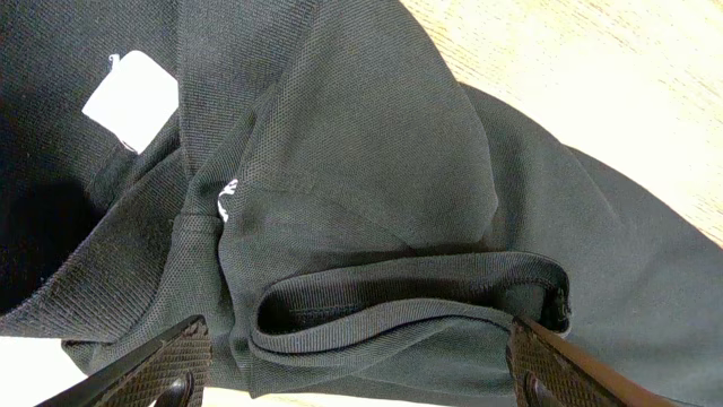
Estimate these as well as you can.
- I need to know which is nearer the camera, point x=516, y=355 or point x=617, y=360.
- point x=516, y=355
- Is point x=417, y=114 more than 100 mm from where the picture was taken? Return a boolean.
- true
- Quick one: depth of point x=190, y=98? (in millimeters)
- around 141 mm
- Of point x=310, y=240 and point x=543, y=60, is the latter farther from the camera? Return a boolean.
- true
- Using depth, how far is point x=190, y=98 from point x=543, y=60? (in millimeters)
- around 174 mm
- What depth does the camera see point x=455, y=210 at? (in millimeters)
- around 173 mm
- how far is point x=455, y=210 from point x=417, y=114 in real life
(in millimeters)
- around 49 mm
